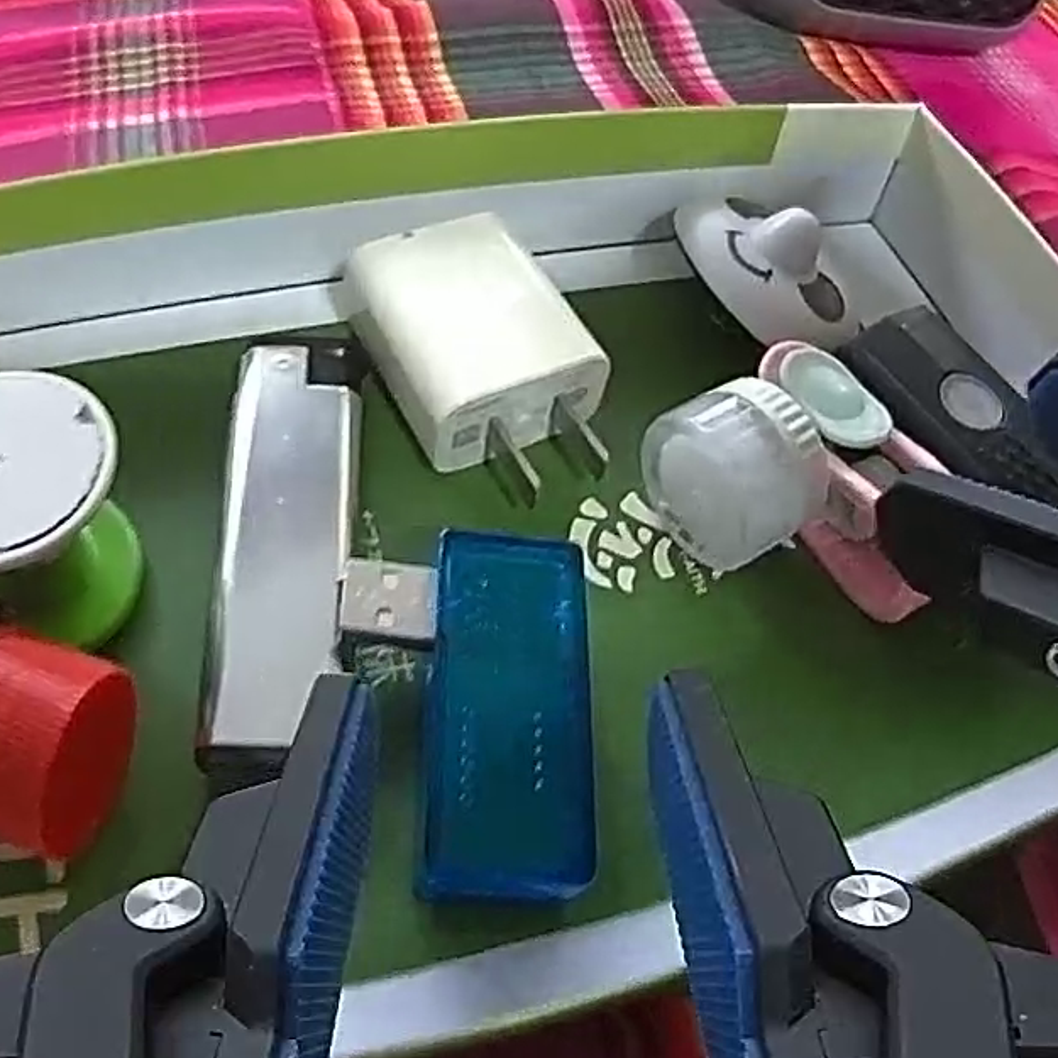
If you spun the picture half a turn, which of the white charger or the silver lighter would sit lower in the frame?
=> the white charger
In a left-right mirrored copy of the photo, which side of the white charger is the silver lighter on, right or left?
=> right
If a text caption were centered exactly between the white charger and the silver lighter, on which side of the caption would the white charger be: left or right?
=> right
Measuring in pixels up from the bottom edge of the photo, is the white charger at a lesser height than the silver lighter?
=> no
